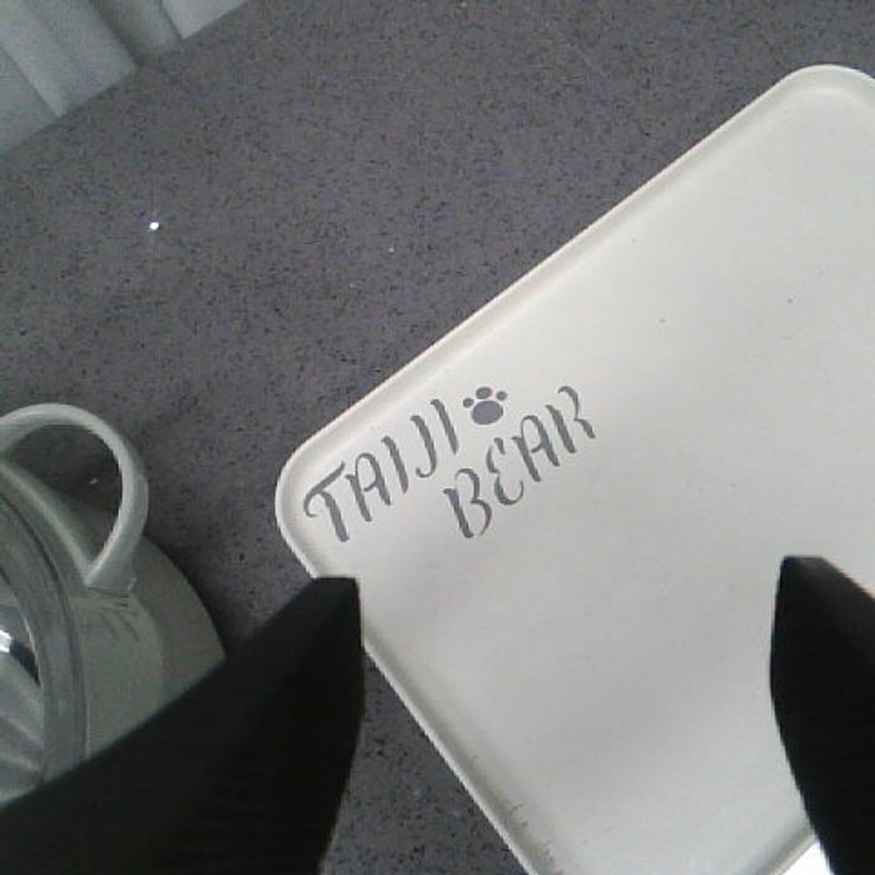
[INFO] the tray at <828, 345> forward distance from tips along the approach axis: 30.8 cm
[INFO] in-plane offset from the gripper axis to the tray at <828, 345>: Right 13.2 cm / down 6.3 cm
